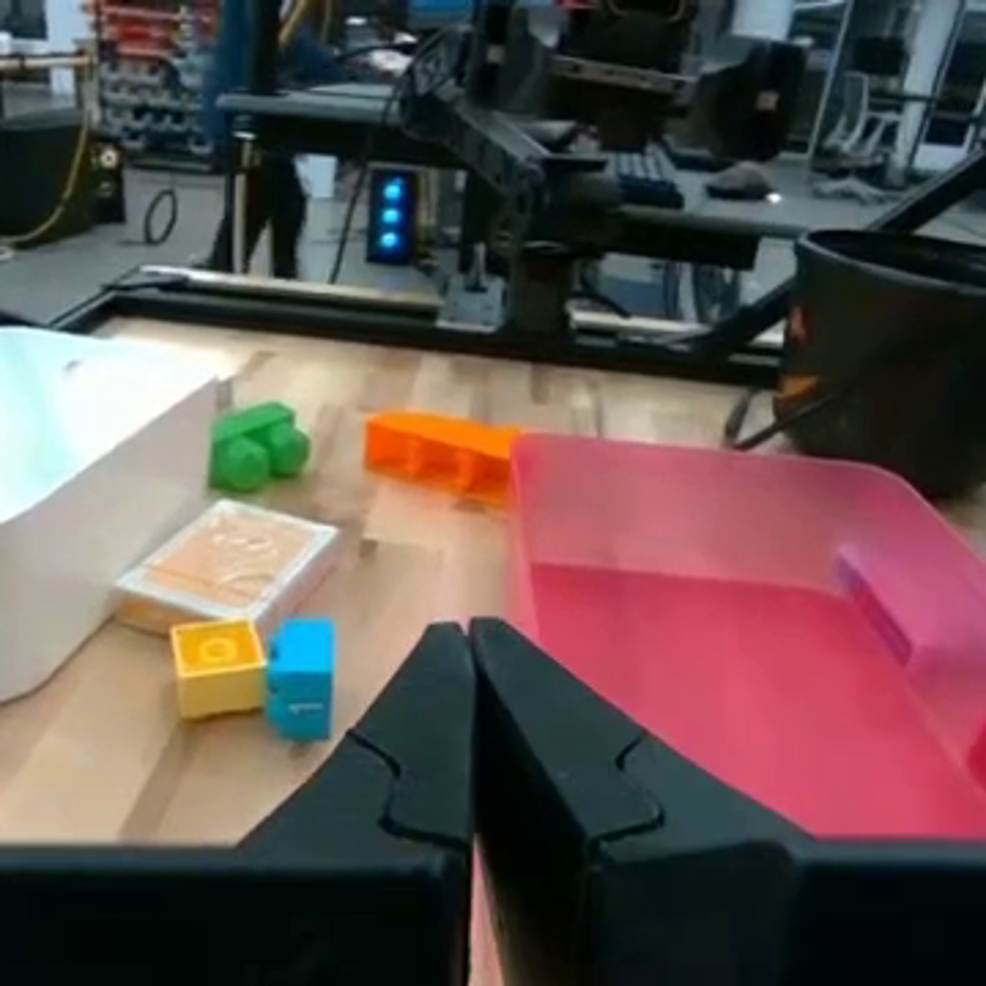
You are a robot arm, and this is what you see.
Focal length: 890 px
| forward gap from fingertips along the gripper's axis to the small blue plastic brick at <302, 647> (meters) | 0.191 |
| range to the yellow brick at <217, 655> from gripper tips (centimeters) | 23.9 |
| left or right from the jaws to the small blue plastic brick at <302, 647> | left |
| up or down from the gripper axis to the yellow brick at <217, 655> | down |
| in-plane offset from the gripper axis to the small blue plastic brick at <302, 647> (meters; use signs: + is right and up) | -0.041, -0.106 |
